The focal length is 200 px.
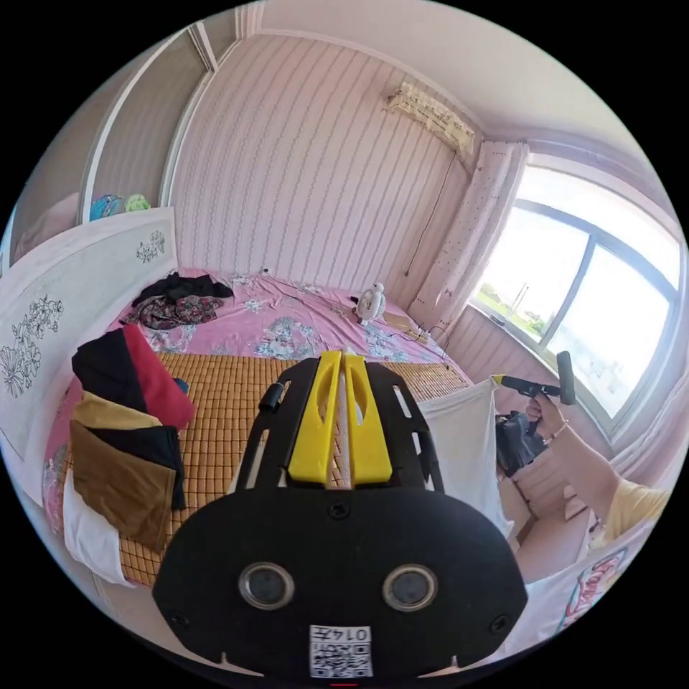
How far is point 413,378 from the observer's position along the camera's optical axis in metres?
1.089

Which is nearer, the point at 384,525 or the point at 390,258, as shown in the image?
the point at 384,525

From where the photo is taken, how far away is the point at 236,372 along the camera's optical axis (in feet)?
2.381

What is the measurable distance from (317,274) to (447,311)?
4.392ft

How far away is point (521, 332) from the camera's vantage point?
143.6cm

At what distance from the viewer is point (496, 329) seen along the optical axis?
1.561 m

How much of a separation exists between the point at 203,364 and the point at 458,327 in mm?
2154

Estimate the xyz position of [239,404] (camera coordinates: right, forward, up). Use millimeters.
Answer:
(-366, 618, -178)

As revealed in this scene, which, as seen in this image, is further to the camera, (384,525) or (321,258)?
(321,258)

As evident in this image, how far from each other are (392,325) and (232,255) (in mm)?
1490

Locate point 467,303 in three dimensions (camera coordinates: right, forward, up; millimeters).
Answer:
(1210, 1780, 488)

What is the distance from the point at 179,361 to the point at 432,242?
2411mm

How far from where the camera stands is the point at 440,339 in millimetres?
1957

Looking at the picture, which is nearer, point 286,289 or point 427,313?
point 286,289

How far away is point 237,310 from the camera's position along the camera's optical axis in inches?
42.52

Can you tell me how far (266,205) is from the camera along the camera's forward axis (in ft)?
4.298

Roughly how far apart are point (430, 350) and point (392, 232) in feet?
3.998

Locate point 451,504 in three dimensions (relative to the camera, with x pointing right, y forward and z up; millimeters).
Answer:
(31, 45, -45)

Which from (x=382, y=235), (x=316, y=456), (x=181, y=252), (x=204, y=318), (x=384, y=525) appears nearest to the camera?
(x=384, y=525)

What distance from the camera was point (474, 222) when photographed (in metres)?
1.581

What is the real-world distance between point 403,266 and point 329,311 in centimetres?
113.7

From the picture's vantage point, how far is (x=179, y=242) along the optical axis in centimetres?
120.5

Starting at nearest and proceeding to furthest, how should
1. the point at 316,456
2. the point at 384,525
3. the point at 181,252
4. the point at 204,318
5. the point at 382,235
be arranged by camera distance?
the point at 384,525 → the point at 316,456 → the point at 204,318 → the point at 181,252 → the point at 382,235
